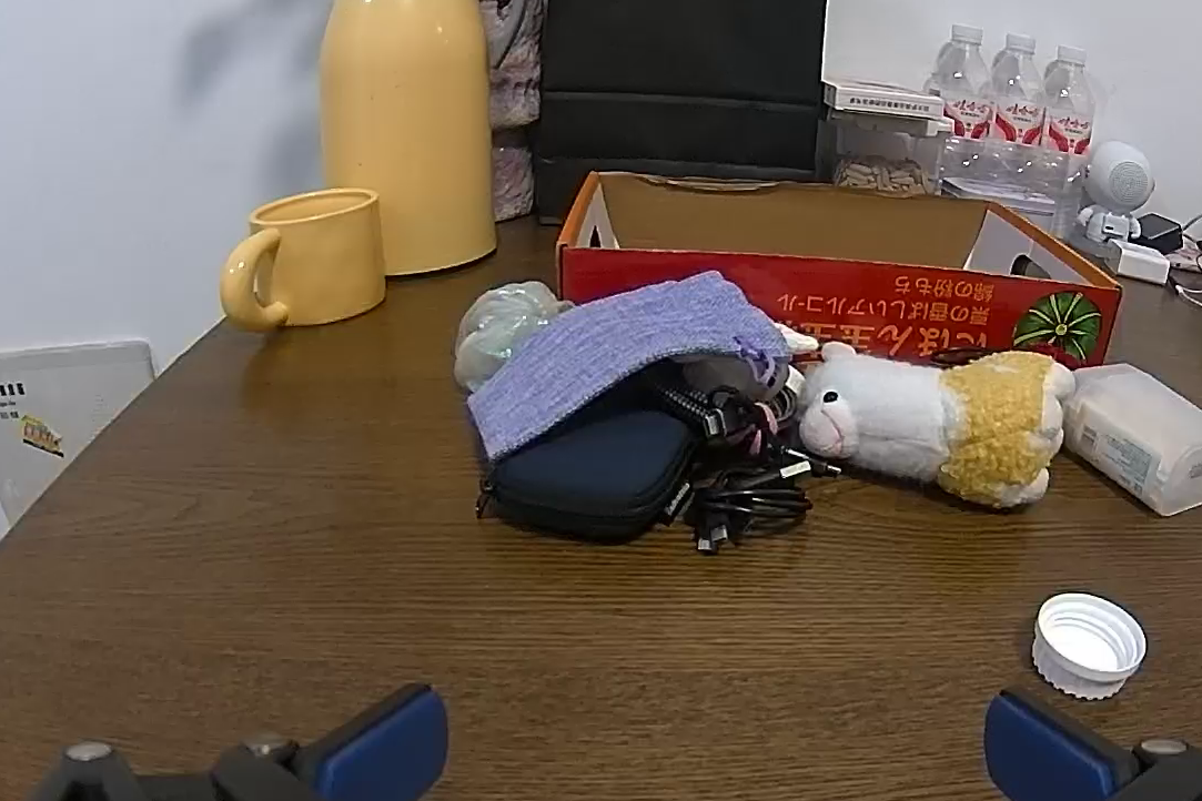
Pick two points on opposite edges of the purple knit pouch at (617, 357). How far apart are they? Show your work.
Physical size: about 14.4 cm
Endpoints: (466, 402), (765, 314)
Size in the image = sqrt((765 - 466)^2 + (402 - 314)^2) = 312 px
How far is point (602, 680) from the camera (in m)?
0.26
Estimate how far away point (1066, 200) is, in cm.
81.3
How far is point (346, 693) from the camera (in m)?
0.24
